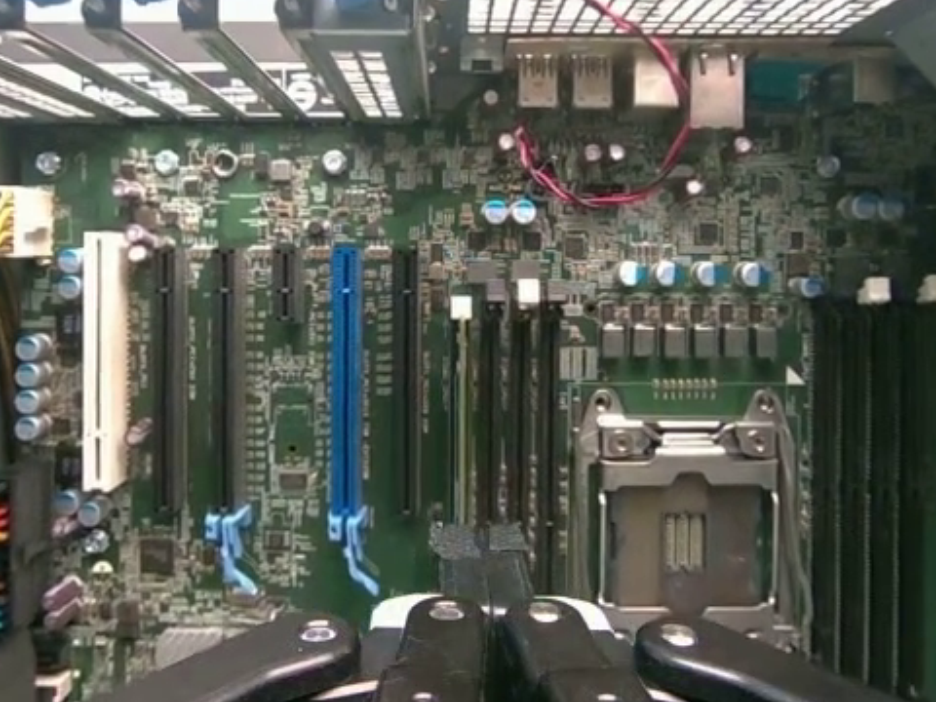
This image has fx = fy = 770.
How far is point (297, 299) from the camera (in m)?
0.262
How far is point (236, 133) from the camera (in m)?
0.271
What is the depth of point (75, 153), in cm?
27.2
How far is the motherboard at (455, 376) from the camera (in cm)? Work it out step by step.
True size ≈ 31.1 cm
Endpoints: (23, 388), (914, 365)
Size in pixels = √((914 - 23)² + (388 - 365)²) = 891 px
Distance = focal length × true size / size in pixels = 770 × 31.1 / 891 = 26.9 cm
